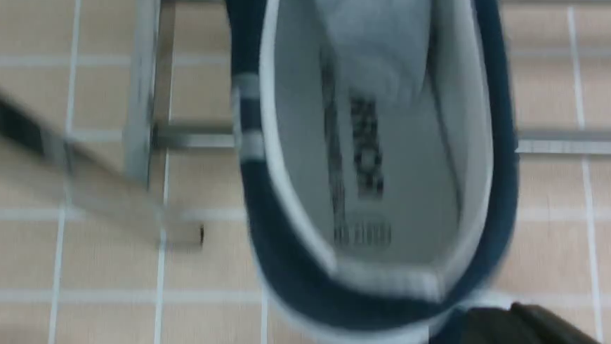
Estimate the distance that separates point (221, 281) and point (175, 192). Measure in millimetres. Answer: About 48 millimetres, straight-line.
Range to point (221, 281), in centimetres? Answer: Around 28.8 centimetres.
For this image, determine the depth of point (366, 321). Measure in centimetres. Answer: That's 14.1 centimetres.
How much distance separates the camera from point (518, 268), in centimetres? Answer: Close to 29.1 centimetres.
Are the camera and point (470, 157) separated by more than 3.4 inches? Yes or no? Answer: Yes.
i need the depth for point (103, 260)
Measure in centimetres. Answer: Around 29.0 centimetres.
